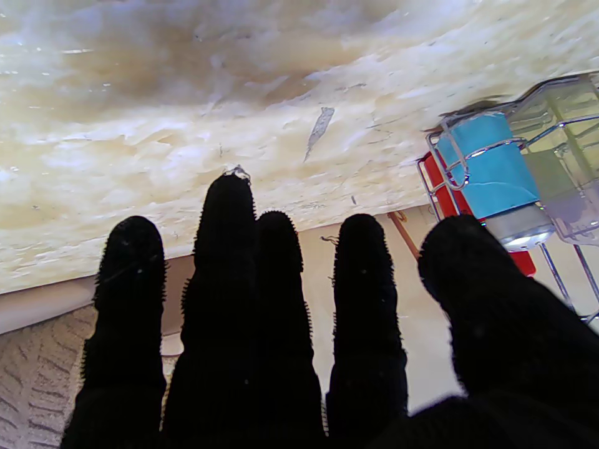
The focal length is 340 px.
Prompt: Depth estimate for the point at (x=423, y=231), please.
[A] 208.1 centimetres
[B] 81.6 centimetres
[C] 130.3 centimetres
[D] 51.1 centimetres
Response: [D] 51.1 centimetres

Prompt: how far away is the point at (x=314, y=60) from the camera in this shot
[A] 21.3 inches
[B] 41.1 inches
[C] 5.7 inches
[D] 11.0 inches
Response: [C] 5.7 inches

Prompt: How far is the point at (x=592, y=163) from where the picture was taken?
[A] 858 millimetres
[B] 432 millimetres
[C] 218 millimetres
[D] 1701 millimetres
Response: [C] 218 millimetres

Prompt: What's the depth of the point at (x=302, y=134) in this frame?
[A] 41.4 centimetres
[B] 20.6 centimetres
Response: [B] 20.6 centimetres

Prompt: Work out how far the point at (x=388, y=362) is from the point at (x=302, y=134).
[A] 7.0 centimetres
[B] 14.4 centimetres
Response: [B] 14.4 centimetres

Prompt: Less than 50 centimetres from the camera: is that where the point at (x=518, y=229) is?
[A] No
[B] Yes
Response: [B] Yes

